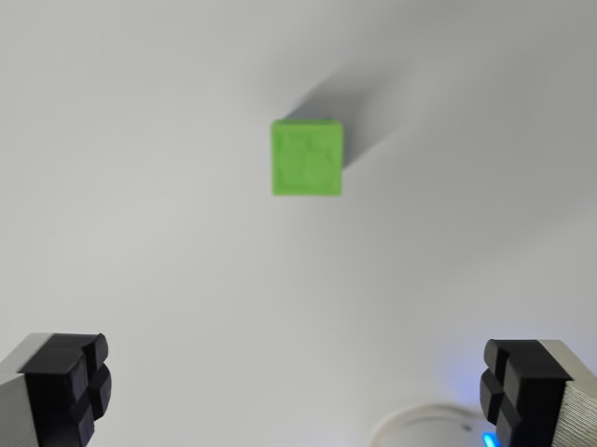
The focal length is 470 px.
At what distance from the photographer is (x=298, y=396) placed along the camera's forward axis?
0.539 meters

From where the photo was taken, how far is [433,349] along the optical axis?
0.520 m

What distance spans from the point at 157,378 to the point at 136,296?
0.333 ft

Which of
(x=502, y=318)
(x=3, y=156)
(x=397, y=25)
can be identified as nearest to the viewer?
(x=397, y=25)

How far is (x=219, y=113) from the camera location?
450mm

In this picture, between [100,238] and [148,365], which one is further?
[148,365]

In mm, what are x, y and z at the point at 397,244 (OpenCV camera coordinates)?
(95, 20, 486)

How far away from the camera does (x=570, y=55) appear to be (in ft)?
1.419

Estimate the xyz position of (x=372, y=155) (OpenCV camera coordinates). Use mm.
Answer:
(66, -68, 460)

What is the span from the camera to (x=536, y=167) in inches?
18.19

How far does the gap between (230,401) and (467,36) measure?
452 mm

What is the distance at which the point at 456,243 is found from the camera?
48.6cm

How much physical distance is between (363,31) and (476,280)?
0.275 meters

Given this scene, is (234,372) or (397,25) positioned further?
(234,372)

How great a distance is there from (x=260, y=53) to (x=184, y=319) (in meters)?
0.286

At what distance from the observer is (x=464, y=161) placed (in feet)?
1.513

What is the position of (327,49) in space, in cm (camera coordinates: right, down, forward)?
(2.1, -16.0, 43.3)

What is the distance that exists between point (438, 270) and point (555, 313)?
0.136 metres

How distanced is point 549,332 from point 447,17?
0.344m

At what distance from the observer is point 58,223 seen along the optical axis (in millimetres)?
482

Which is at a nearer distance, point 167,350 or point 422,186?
point 422,186

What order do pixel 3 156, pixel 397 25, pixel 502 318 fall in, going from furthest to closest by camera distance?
pixel 502 318 > pixel 3 156 > pixel 397 25

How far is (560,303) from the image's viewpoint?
50.3cm
